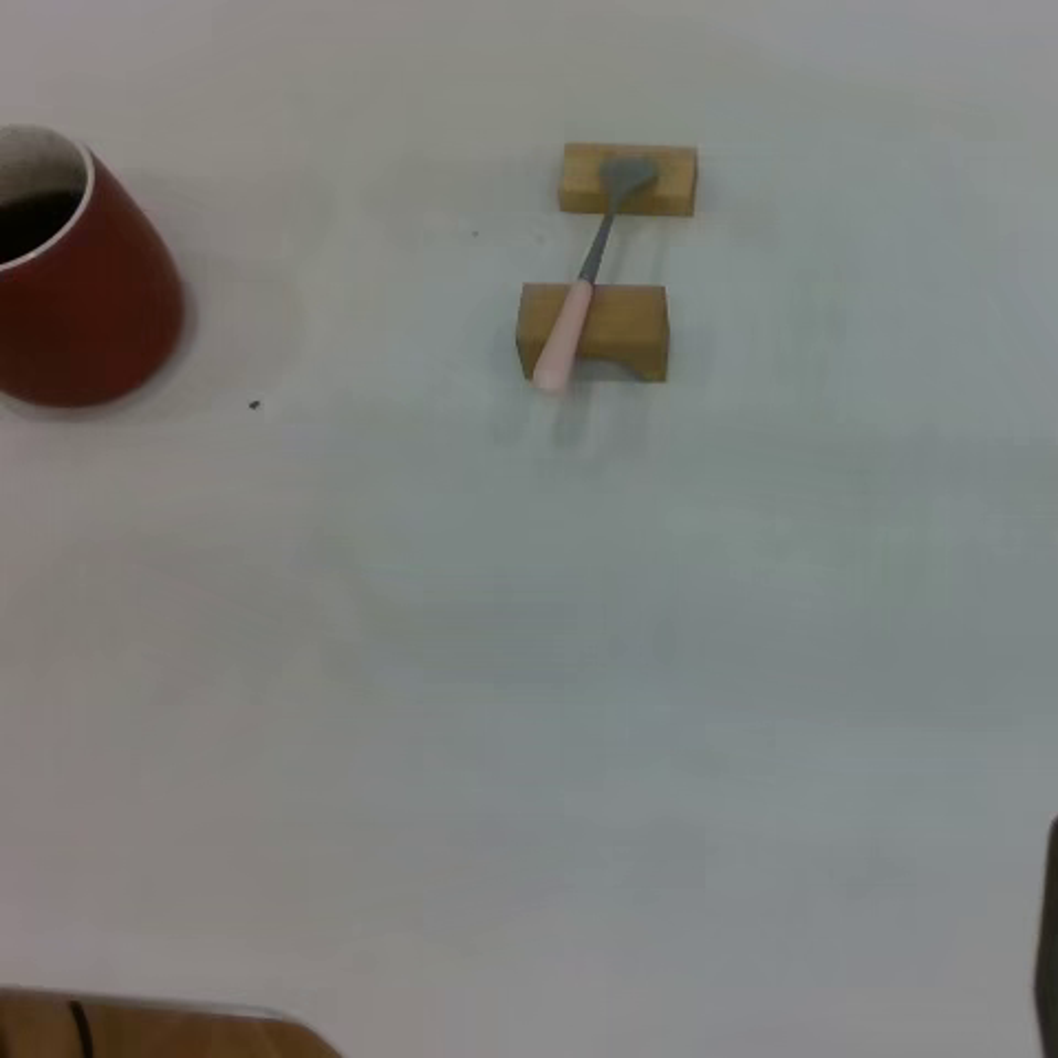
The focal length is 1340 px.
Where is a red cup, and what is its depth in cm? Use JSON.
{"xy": [78, 289], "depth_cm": 52.3}
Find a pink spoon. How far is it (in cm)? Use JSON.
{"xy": [569, 331], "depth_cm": 55.5}
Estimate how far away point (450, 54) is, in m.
0.670
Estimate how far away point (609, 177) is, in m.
0.615
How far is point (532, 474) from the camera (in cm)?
55.4
